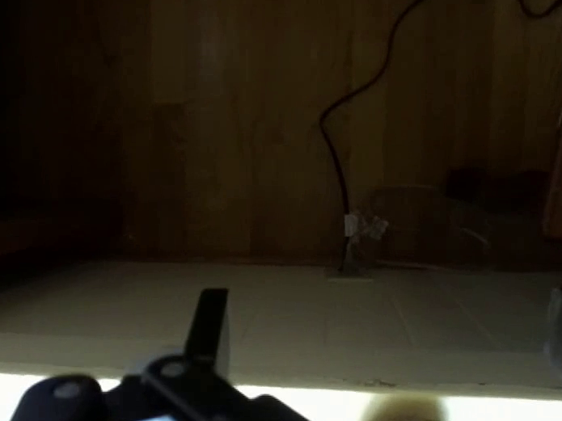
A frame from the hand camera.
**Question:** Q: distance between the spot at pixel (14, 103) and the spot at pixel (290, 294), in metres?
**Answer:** Somewhere around 0.704 metres.

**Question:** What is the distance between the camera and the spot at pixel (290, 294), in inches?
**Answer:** About 31.2 inches.

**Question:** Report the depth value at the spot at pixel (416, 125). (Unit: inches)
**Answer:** About 43.0 inches from the camera.

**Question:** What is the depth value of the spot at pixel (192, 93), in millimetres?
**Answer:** Roughly 1116 millimetres from the viewpoint.

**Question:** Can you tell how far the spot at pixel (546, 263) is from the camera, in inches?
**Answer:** Around 43.0 inches.

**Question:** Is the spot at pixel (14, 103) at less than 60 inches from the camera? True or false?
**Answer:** true

